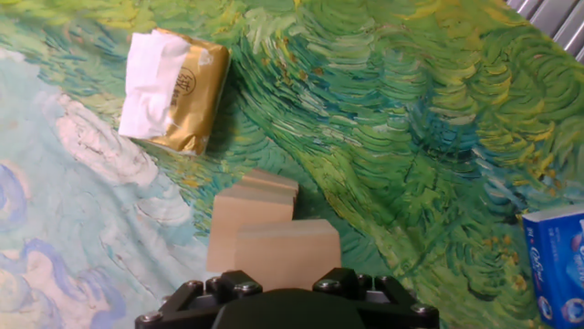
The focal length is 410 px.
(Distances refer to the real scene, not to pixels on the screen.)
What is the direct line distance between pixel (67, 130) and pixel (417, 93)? 459mm.
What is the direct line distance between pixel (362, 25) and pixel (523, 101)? 235mm.
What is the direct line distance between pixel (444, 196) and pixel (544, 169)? 137mm.
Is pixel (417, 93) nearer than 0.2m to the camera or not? No.
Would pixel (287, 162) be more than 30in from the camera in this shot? No.
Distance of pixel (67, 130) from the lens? 539mm.
